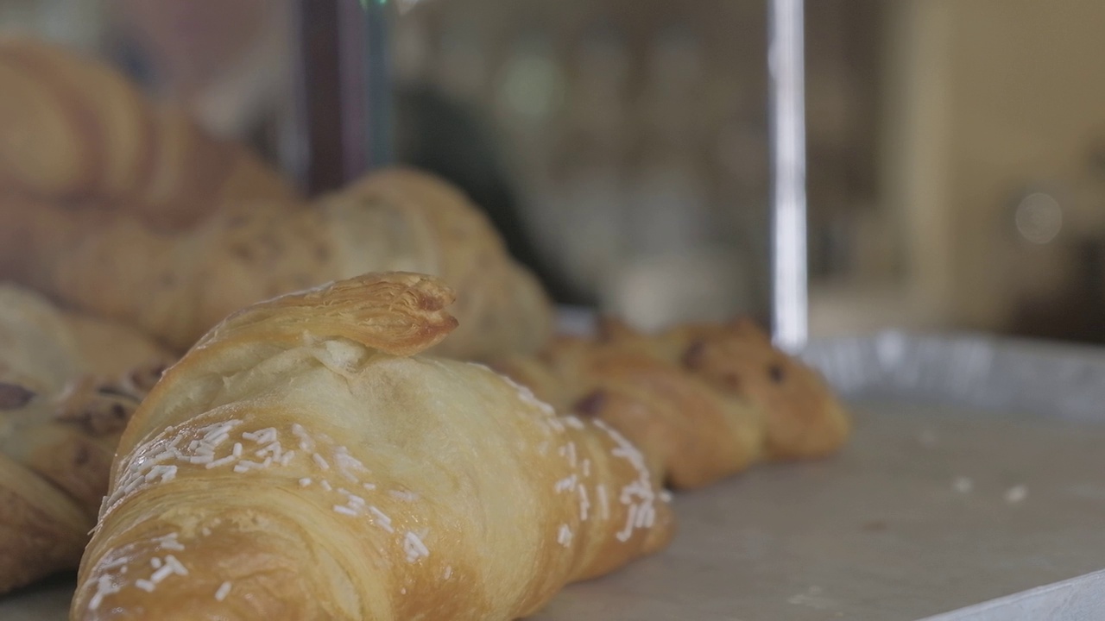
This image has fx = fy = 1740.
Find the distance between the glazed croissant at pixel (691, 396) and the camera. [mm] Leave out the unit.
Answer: 513
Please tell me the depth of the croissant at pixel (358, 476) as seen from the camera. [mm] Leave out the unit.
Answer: 352
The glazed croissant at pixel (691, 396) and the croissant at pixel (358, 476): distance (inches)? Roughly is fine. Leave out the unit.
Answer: 7
